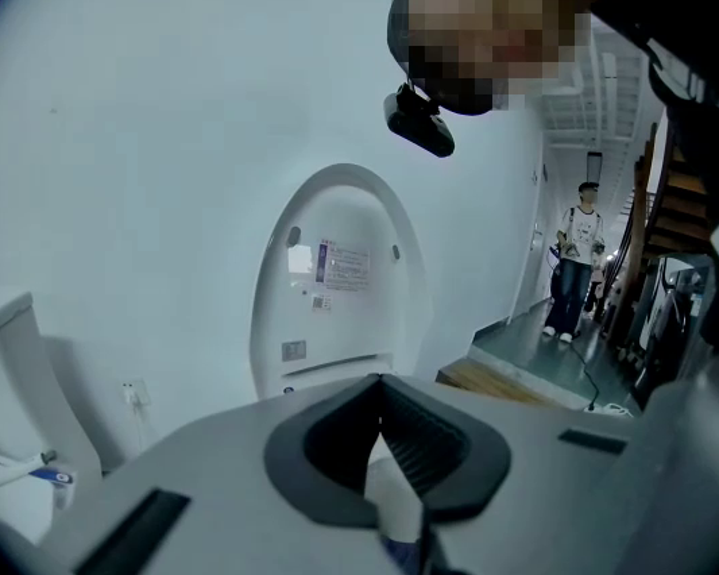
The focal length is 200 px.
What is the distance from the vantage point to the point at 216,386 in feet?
1.293

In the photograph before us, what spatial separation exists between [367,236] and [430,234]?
1.108 feet

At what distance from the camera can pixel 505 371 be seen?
1051mm

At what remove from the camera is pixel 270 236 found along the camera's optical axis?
31.0 centimetres

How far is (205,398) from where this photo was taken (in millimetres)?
385

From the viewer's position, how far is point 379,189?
45.6 cm

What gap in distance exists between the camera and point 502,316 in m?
1.567

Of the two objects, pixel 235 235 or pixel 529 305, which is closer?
pixel 235 235

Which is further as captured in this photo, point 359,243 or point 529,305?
point 529,305

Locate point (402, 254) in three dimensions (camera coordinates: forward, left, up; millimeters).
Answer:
(512, -111, 85)

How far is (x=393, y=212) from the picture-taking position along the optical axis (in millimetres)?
480

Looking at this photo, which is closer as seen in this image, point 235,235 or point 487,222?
point 235,235

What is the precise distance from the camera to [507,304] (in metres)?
1.570

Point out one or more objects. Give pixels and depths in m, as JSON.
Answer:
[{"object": "raised lid", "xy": [336, 277], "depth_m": 0.435}]

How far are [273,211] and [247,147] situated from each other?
13.6cm

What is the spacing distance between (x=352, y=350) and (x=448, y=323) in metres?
0.664

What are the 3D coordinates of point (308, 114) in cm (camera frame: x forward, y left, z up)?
(34.9, 11.7, 37.3)

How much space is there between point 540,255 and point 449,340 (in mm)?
2052
